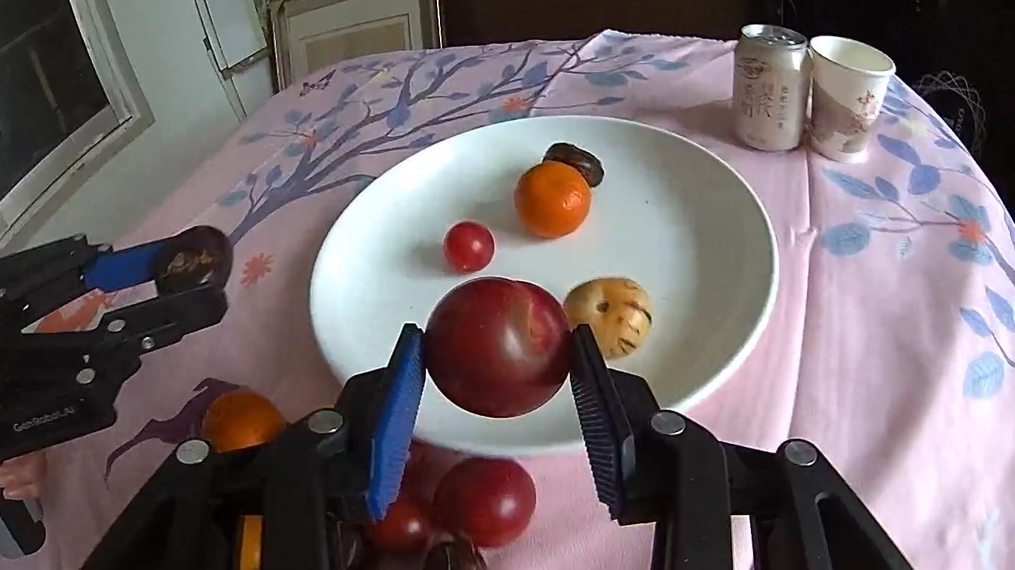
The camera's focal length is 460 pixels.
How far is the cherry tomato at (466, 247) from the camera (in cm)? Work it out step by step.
Actual size ≈ 2.9 cm
Opposite edges: (443, 247), (495, 247)
Size in the image = 495 - 443 = 52 px
Depth = focal length × actual size / size in the image = 460 × 2.9 / 52 = 25.7 cm
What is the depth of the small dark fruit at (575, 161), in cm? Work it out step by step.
Actual size ≈ 4.0 cm
Opposite edges: (549, 147), (603, 177)
Size in the image = √((603 - 549)² + (177 - 147)²) = 62 px
Depth = focal length × actual size / size in the image = 460 × 4.0 / 62 = 29.7 cm
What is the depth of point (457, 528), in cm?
14.1
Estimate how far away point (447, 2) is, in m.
1.13
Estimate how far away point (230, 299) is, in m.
0.29
